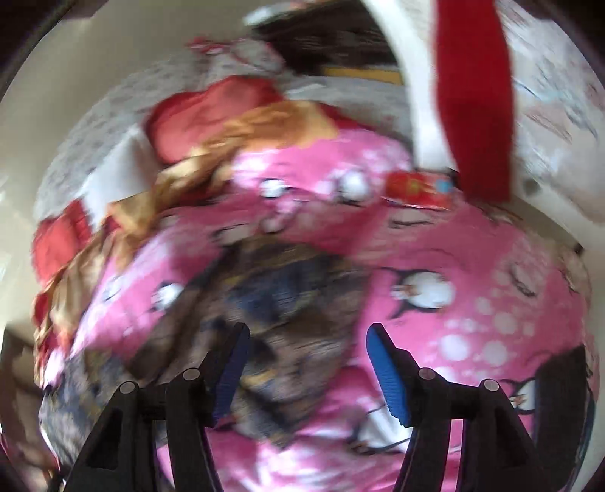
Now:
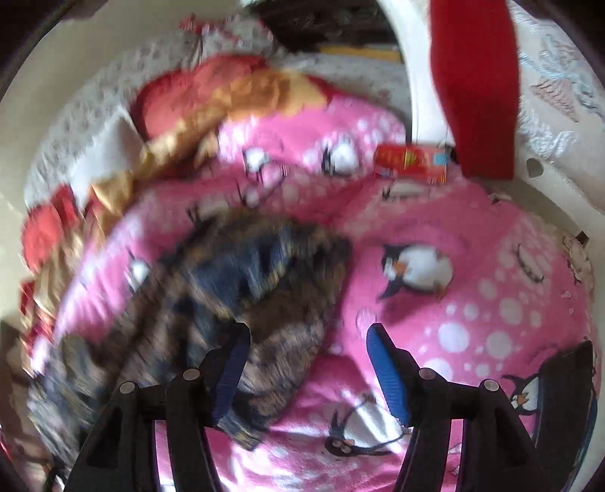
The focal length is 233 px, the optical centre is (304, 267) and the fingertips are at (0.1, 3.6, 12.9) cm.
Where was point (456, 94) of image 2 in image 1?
[456, 122]
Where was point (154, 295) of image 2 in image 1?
[187, 316]
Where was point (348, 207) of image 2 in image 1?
[360, 234]
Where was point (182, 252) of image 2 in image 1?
[214, 276]
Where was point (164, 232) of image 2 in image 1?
[192, 256]
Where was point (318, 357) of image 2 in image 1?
[339, 369]
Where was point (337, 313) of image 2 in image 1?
[355, 330]
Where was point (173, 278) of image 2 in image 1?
[207, 301]
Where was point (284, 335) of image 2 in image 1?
[309, 349]
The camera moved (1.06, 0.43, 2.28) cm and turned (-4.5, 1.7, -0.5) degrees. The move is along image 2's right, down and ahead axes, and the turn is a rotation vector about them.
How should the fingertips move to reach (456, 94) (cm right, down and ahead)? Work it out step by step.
Match in image 1: (456, 122)
Lens distortion: too large to triangulate
Depth ~ 14.5 cm
Right of the camera ~ 15.1 cm
Down from the camera ~ -17.2 cm
Offset = (right, down, depth) - fingertips = (15.1, -17.2, 14.5) - (0.1, 3.6, 12.9) = (15.0, -20.8, 1.6) cm
Between the fingers? no
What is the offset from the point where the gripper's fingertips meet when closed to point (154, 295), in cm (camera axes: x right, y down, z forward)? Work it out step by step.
Match in image 1: (187, 316)
Lens distortion: too large to triangulate
Depth ~ 14.3 cm
Right of the camera ~ -10.9 cm
Down from the camera ~ 2.1 cm
Offset = (right, down, depth) - fingertips = (-10.9, 2.1, 14.3) - (0.1, 3.6, 12.9) = (-11.0, -1.5, 1.4) cm
Between the fingers? no
